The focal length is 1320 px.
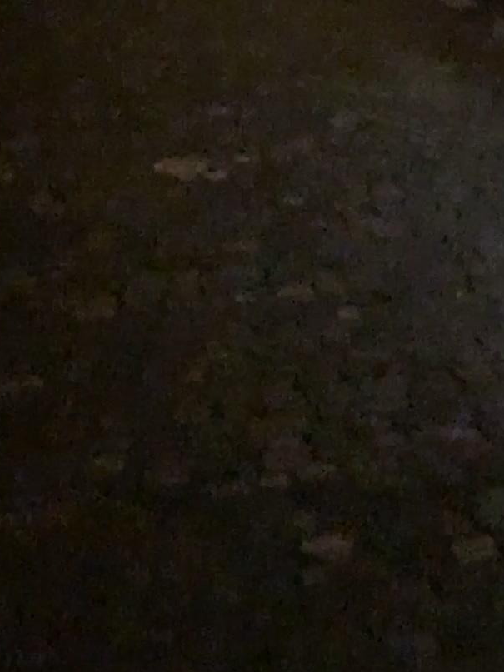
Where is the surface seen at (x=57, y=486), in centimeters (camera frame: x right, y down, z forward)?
(-37, 28, 259)

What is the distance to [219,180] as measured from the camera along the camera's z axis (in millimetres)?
4222

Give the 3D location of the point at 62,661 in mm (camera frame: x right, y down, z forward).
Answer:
(-289, 496, 2127)

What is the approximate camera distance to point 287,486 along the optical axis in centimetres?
259

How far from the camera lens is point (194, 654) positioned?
2131 millimetres

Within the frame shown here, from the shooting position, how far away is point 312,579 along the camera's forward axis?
7.58 feet

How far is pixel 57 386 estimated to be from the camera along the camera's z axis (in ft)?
9.75

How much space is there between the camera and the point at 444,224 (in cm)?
389

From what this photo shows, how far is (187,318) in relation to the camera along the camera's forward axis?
3.29m

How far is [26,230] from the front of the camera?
3808mm

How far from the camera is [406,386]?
2969 millimetres
